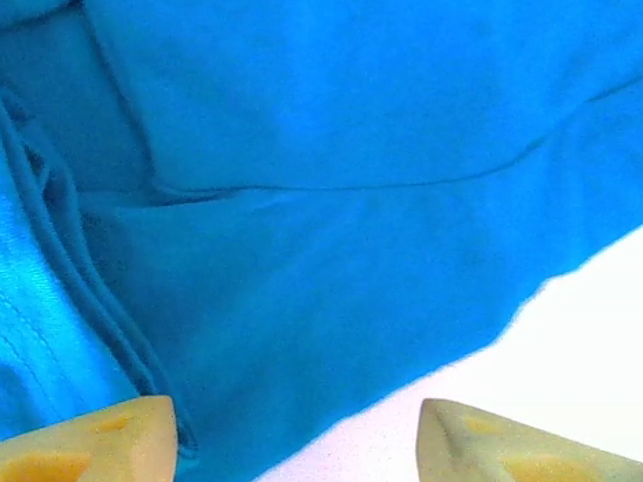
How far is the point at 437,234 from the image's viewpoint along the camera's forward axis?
0.159m

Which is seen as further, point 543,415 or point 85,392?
point 543,415

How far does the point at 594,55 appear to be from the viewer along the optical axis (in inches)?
6.70

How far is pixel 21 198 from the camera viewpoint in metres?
0.104

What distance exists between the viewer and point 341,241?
0.147 meters

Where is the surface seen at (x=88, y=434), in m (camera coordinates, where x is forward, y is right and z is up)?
(0.075, -0.033, -0.027)

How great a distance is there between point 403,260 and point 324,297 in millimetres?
26

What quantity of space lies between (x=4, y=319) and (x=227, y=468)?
7.1 cm

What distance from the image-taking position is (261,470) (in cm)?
15.0

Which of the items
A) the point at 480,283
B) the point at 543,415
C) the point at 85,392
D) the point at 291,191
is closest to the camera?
the point at 85,392

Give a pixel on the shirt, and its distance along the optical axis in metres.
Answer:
[335,107], 0.140 metres

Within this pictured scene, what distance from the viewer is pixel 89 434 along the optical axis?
75 mm

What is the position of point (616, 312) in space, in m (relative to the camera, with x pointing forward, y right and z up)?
(0.209, 0.111, -0.027)

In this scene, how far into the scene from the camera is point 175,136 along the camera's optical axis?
0.416ft

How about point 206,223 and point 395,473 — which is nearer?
point 206,223

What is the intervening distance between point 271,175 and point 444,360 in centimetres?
8.3

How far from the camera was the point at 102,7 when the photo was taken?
0.386ft
